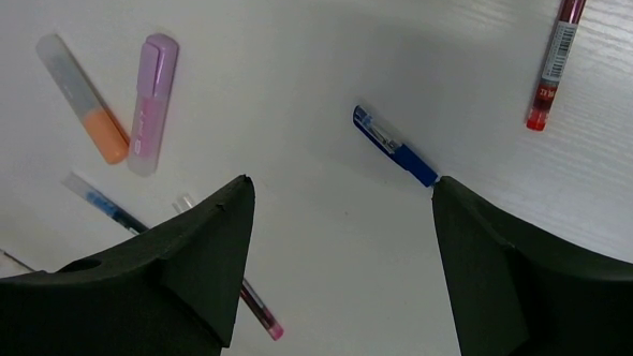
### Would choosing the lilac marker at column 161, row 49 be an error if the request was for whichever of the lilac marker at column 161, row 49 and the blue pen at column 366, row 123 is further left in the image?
No.

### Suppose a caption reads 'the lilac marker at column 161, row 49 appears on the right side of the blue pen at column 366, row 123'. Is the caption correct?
No.

